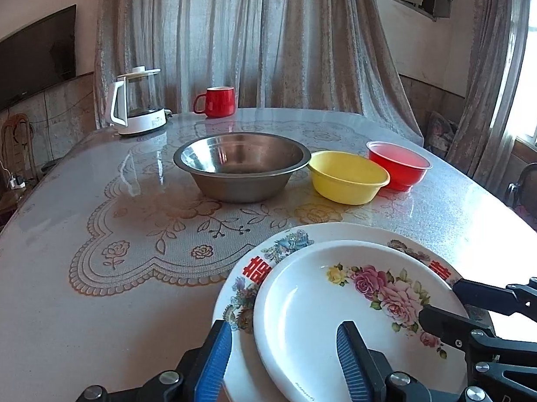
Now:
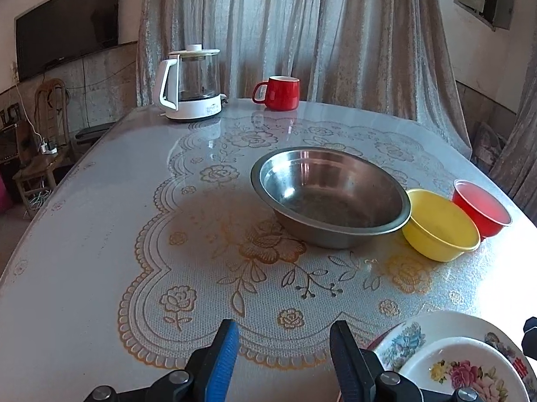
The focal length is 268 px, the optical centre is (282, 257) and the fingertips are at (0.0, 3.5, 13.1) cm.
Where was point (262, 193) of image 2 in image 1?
[179, 164]
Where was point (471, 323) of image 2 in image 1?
[368, 232]
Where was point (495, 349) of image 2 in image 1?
[401, 252]
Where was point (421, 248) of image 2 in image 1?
[329, 194]
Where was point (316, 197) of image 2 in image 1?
[232, 169]
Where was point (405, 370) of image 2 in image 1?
[285, 263]
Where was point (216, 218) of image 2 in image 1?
[151, 196]
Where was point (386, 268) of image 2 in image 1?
[295, 212]
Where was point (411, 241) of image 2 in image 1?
[320, 190]
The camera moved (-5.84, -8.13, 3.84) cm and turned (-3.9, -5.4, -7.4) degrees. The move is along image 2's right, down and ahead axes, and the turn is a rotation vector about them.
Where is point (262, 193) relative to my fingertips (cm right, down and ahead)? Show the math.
Same point in image 1: (179, 164)
Lens distortion: too large to triangulate
Estimated depth ≈ 24.4 cm
Right of the camera ≈ -1.9 cm
Down from the camera ≈ -6.0 cm
From the fingertips = (right, down, depth) − fingertips = (-1.9, -6.0, 24.4) − (0.0, 3.5, 13.1) = (-1.9, -9.5, 11.3) cm
Between the fingers? no
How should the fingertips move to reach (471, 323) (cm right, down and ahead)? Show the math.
Same point in image 1: (368, 232)
Lens distortion: too large to triangulate
Estimated depth ≈ 17.9 cm
Right of the camera ≈ 15.8 cm
Down from the camera ≈ 5.6 cm
From the fingertips = (right, down, depth) − fingertips = (15.8, 5.6, 17.9) − (0.0, 3.5, 13.1) = (15.8, 2.1, 4.8) cm
Between the fingers? no
